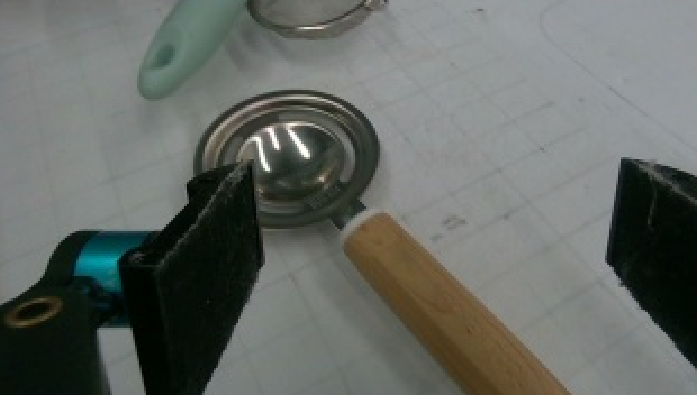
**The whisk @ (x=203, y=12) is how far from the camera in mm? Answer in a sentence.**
The camera depth at the whisk @ (x=203, y=12) is 215 millimeters.

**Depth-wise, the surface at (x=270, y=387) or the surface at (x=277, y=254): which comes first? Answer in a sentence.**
Comparing how far the surface at (x=270, y=387) and the surface at (x=277, y=254) are from the camera, the nearer is the surface at (x=270, y=387).

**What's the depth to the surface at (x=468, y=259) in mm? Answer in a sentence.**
The surface at (x=468, y=259) lies at roughly 180 millimeters from the camera.

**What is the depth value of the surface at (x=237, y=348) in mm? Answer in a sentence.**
From where the picture was taken, the surface at (x=237, y=348) is about 168 millimeters away.

